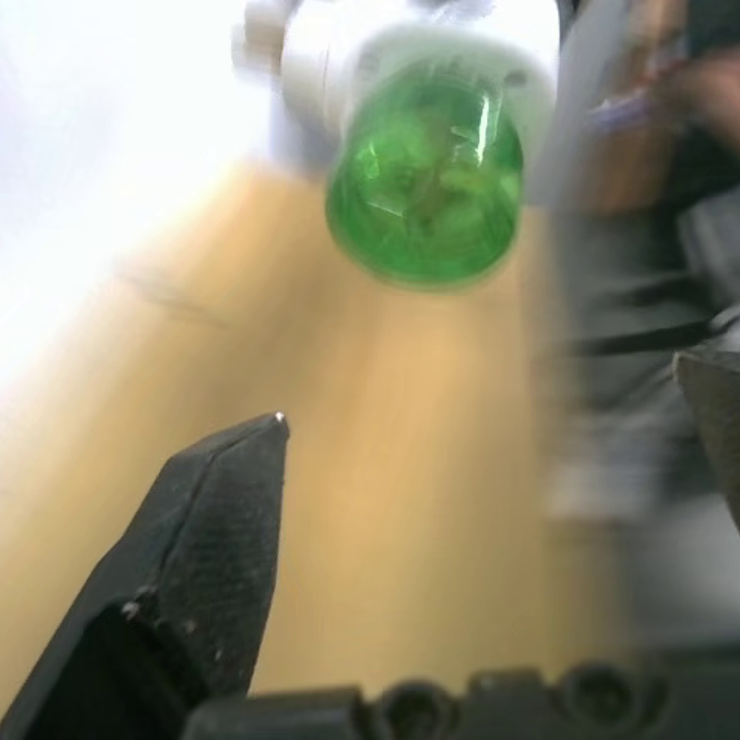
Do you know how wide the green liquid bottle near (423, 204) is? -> 4.5 centimetres
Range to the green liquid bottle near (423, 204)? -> 15.0 centimetres
